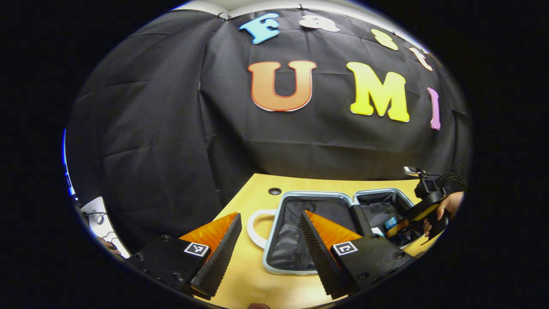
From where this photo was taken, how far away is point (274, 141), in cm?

58.1

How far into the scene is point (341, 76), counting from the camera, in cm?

43.0

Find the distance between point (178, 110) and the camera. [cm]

43.0

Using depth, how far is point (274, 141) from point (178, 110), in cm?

45.0

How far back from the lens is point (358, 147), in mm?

508

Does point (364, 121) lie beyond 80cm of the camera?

no

